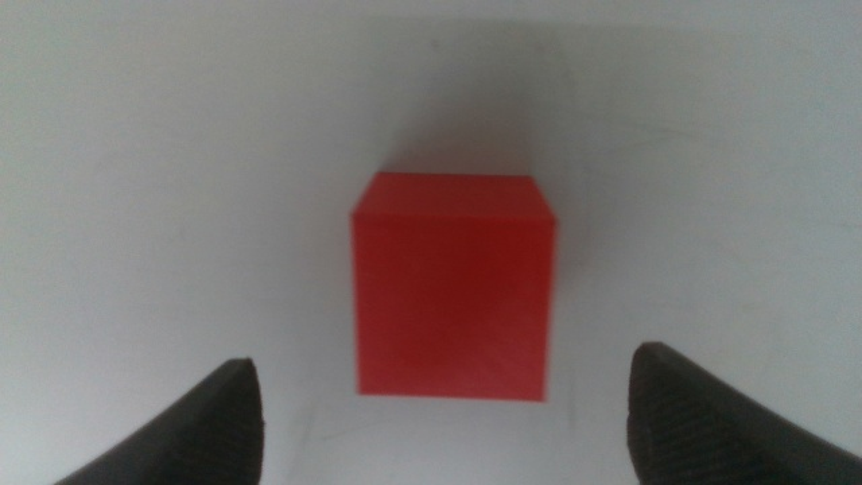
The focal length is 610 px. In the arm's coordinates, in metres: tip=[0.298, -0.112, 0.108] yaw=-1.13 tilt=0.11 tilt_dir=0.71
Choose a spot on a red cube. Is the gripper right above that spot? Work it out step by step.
Red cube: pixel (454, 286)
Spot straight below the gripper: (455, 335)
Error right in the picture ≈ 0.000 m
Error up in the picture ≈ 0.012 m
Picture right, in the arm's axes = (cos(yaw), sin(yaw)) = (cos(-1.13), sin(-1.13)) = (0.427, -0.904)
Picture up, in the arm's axes = (-sin(yaw), cos(yaw)) = (0.904, 0.427)
Move = error right · picture right + error up · picture up = 0.000 · (0.427, -0.904) + 0.012 · (0.904, 0.427) = (0.011, 0.005) m
Goal = tip + move = (0.298, -0.112) + (0.011, 0.005) = (0.309, -0.107) m
Length of the move = √(0.011² + 0.005²) = 0.012 m
Lined up (within 0.02 m)? 0.012 < 0.02, so yes
